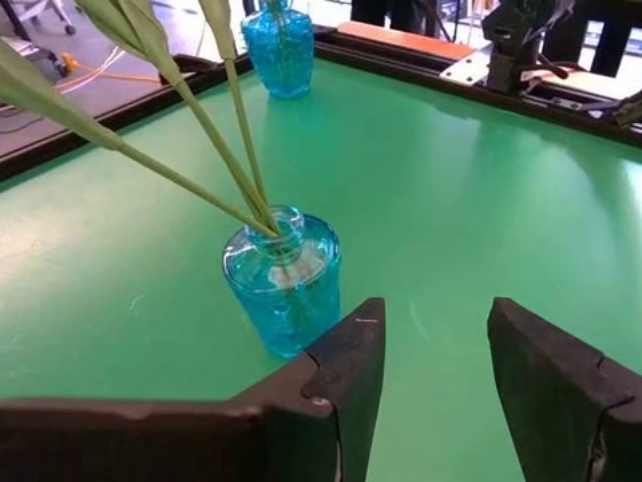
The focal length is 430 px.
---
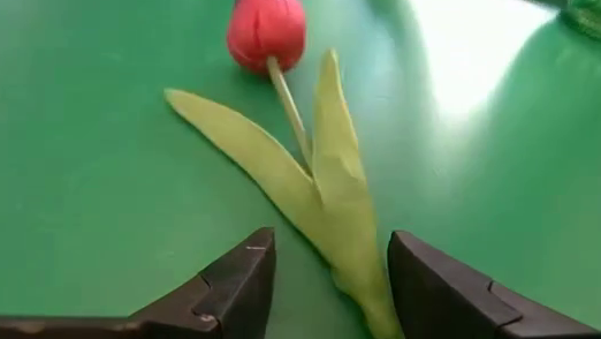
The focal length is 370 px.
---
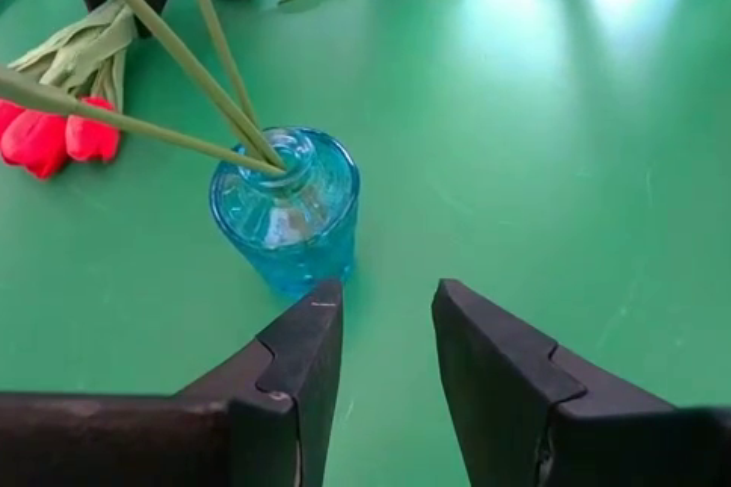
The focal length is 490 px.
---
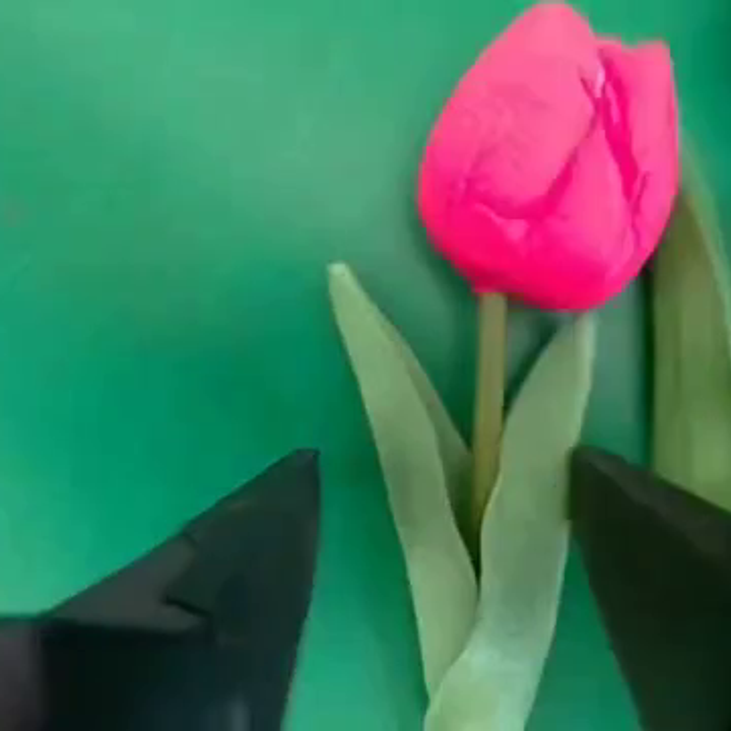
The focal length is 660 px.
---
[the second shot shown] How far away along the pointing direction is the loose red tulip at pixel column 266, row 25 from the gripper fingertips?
About 0.055 m

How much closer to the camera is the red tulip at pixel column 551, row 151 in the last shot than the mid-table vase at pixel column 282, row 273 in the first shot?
0.155 m

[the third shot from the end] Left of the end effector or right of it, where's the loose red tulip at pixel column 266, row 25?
Left

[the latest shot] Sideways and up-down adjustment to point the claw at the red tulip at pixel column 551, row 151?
Right 0.012 m and up 0.051 m

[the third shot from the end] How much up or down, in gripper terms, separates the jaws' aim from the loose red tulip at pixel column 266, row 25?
Up 0.064 m

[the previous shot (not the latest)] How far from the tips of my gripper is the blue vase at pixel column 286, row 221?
About 0.115 m

